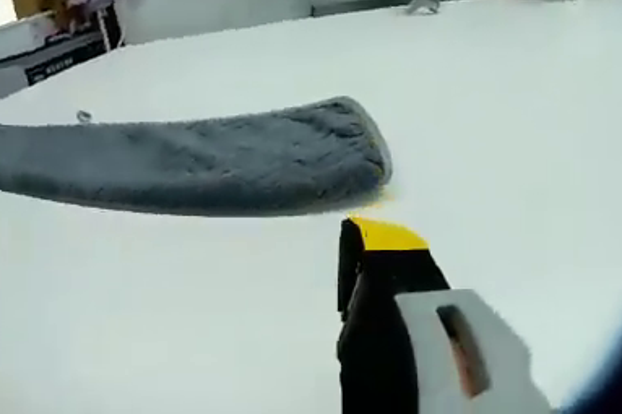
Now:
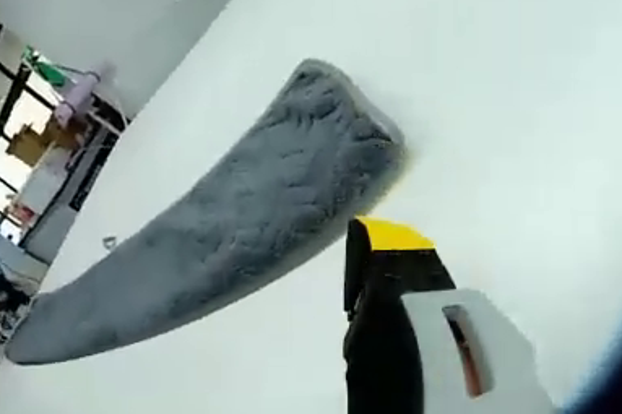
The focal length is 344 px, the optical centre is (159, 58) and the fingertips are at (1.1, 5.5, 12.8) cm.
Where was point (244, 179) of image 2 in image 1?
[250, 139]
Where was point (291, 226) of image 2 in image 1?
[286, 185]
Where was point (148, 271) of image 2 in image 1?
[119, 157]
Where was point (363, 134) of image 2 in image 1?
[372, 158]
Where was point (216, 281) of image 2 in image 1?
[199, 194]
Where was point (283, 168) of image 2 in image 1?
[292, 149]
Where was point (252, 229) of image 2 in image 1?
[249, 173]
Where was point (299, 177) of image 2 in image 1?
[307, 160]
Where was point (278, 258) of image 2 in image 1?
[266, 203]
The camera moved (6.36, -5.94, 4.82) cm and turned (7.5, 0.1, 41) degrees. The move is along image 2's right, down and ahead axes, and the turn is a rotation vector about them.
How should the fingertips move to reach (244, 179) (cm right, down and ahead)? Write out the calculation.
Match in image 1: (250, 139)
Lens distortion: too large to triangulate
Depth by eye ≈ 25.8 cm
Right of the camera ≈ 6.8 cm
Down from the camera ≈ 9.7 cm
Offset = (right, down, depth) - fingertips = (6.8, 9.7, 25.8) - (1.1, 5.5, 12.8) = (5.7, 4.2, 13.0) cm
Between the fingers? no
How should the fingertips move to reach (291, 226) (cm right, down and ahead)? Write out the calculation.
Match in image 1: (286, 185)
Lens distortion: too large to triangulate
Depth by eye ≈ 16.8 cm
Right of the camera ≈ 7.5 cm
Down from the camera ≈ 9.5 cm
Offset = (right, down, depth) - fingertips = (7.5, 9.5, 16.8) - (1.1, 5.5, 12.8) = (6.4, 4.0, 4.0) cm
Between the fingers? no
